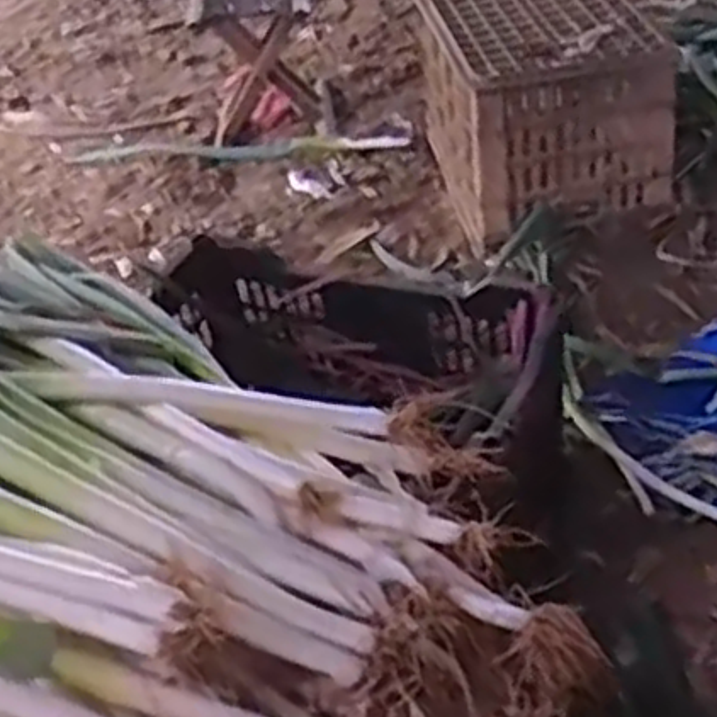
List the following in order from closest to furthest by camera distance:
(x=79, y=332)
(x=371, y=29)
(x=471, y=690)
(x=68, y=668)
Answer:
(x=68, y=668)
(x=471, y=690)
(x=79, y=332)
(x=371, y=29)

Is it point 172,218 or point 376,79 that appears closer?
point 172,218

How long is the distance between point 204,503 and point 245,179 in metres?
1.24

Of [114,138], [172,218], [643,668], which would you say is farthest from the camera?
[114,138]

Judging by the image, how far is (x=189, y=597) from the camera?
742 millimetres

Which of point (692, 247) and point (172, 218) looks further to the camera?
point (172, 218)

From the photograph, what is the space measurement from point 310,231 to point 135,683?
1.19 m

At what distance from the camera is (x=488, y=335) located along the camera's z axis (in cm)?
121.2

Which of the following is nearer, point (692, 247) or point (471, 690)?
point (471, 690)

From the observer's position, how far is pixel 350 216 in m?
1.86

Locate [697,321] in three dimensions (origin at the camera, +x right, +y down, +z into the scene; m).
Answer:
(0.489, -0.052, 1.516)

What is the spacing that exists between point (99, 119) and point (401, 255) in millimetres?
805

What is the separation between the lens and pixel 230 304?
1.32 metres

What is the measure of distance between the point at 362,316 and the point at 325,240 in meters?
0.54

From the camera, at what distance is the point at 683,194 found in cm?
176.2

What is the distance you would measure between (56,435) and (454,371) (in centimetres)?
54.2

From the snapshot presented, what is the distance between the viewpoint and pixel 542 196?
5.478 feet

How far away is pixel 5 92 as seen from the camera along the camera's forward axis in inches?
95.04

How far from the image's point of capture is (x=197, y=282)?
130.9 cm

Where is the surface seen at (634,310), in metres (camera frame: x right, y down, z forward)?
(0.410, -0.072, 1.569)

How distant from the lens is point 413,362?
1274 millimetres

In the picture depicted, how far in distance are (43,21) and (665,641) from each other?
7.356 ft

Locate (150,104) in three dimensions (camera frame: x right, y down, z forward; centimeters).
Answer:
(-42.6, -52.6, 226.4)
